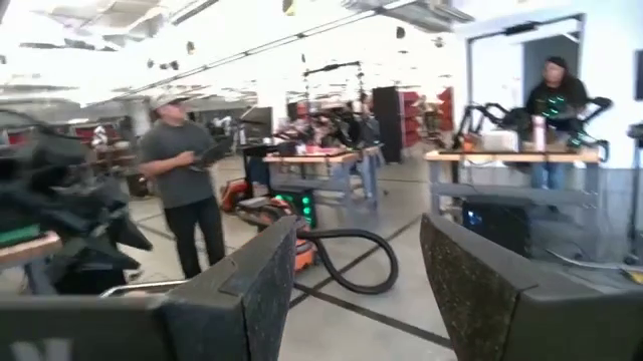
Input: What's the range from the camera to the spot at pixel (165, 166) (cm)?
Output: 229.7
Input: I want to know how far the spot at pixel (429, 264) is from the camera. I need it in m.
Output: 0.096
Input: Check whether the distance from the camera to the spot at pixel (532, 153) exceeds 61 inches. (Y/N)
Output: Y
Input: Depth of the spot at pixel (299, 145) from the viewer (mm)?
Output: 3980
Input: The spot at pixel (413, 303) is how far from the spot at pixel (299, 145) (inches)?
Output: 92.5
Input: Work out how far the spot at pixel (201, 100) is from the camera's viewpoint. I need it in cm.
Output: 573.3
